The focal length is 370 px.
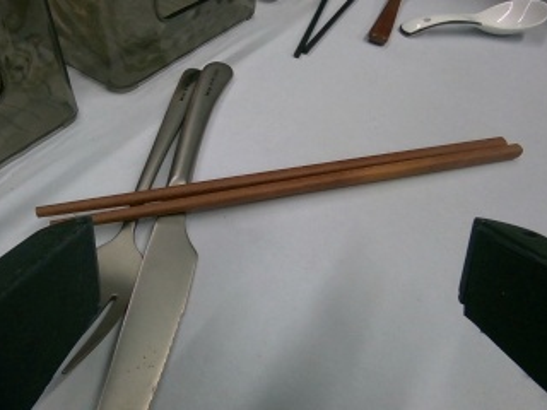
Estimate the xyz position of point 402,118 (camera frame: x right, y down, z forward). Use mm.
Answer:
(81, -54, 239)

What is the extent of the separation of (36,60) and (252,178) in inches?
4.31

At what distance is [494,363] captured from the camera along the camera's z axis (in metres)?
0.147

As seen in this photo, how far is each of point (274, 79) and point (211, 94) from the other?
5.1 cm

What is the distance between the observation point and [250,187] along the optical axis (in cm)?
17.2

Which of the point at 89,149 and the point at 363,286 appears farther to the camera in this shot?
the point at 89,149

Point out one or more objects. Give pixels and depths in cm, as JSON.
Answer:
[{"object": "steel fork", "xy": [163, 139], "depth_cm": 18.6}, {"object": "steel knife", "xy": [158, 299], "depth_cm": 13.7}]

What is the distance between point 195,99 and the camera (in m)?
0.208

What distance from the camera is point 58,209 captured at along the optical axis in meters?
0.144

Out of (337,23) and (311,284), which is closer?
(311,284)

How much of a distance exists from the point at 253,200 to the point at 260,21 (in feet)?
0.618

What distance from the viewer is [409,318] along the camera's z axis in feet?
0.502

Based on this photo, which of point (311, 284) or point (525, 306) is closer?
point (525, 306)

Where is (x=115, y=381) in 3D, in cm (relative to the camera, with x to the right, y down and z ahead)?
(-5.2, 5.8, 11.7)

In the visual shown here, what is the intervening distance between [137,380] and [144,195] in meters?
0.074

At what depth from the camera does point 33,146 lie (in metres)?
0.176

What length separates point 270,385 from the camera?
0.418ft

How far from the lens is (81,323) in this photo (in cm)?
7.3
